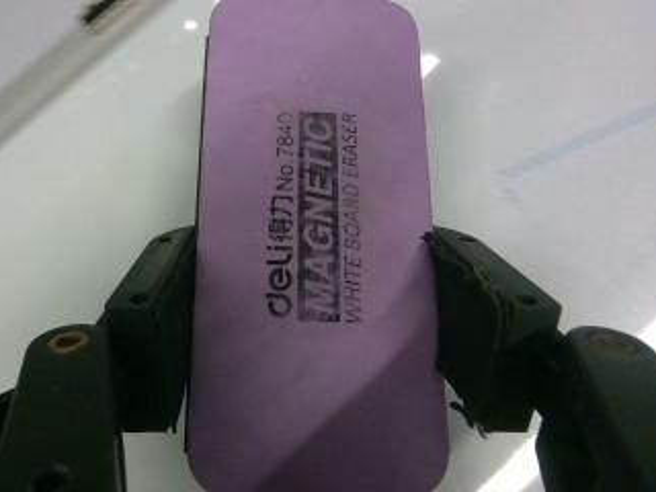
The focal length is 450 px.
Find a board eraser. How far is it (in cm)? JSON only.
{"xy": [318, 408], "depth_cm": 7.6}
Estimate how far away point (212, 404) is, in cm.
7.5
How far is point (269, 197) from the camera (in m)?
0.08
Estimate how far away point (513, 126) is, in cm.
12.3
